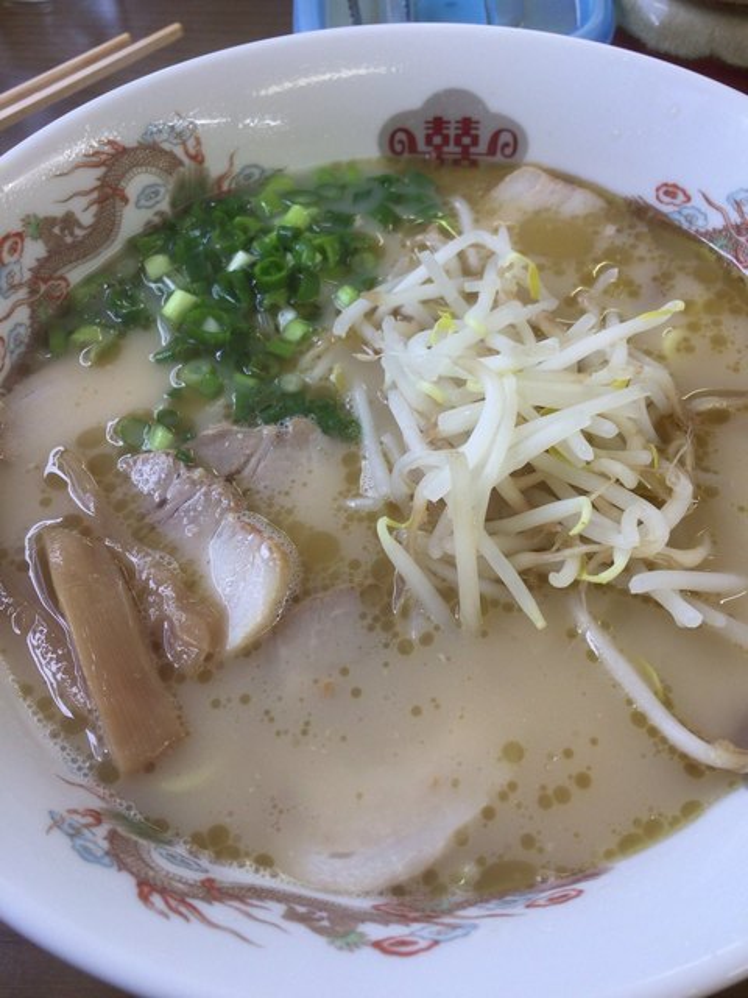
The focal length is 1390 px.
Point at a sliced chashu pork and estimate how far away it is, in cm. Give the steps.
Position in the image: (374, 772)
Edge pixels: (306, 601), (405, 878)
Apparent span = sqrt((405 - 306)^2 + (878 - 601)^2) = 294 px
Actual span: about 7.0 cm
Distance = focal length * actual span / apparent span = 1390 * 7.0 / 294 = 33.1 cm
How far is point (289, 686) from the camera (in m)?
0.344
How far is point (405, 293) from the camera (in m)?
0.397
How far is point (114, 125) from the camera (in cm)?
39.5
